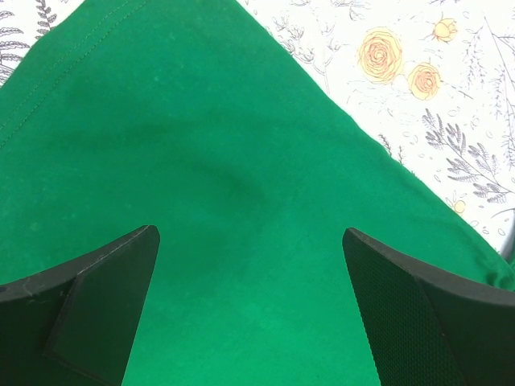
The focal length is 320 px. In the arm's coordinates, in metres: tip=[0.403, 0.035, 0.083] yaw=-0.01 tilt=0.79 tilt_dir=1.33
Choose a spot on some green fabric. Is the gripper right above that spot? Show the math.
Green fabric: at (162, 112)
Spot straight below the gripper: (227, 212)
Gap right in the picture ~ -0.041 m
Gap up in the picture ~ 0.064 m
Picture right, in the arm's axes = (cos(yaw), sin(yaw)) = (cos(-0.01), sin(-0.01)) = (1.000, -0.010)
Picture up, in the arm's axes = (-sin(yaw), cos(yaw)) = (0.010, 1.000)
Move = gap right * picture right + gap up * picture up = -0.041 * (1.000, -0.010) + 0.064 * (0.010, 1.000) = (-0.040, 0.064) m
New position = tip + move = (0.403, 0.035) + (-0.040, 0.064) = (0.363, 0.099) m
Length of the move = sqrt((-0.040)**2 + 0.064**2) = 0.075 m
Lined up (within 0.02 m)? 0.075 >= 0.02, so no
